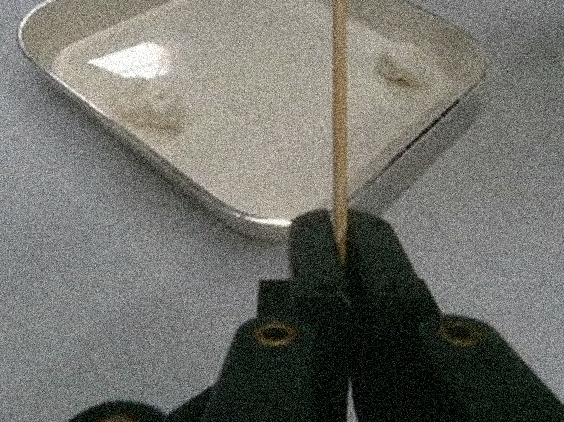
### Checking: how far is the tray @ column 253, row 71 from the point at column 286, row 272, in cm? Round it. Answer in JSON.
{"answer_cm": 10}

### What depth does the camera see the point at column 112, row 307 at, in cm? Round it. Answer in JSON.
{"answer_cm": 14}

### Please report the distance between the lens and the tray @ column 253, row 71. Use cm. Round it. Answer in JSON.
{"answer_cm": 22}

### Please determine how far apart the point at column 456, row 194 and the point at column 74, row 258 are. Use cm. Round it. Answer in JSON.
{"answer_cm": 13}

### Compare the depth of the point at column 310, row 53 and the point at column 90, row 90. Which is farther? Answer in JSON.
{"answer": "point at column 310, row 53"}

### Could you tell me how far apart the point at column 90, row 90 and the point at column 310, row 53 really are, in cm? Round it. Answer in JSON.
{"answer_cm": 10}

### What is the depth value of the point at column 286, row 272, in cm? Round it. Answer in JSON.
{"answer_cm": 16}

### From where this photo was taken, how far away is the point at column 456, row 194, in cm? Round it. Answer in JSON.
{"answer_cm": 19}

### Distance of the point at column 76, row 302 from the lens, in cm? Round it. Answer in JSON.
{"answer_cm": 14}

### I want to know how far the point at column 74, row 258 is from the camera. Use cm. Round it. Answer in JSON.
{"answer_cm": 15}

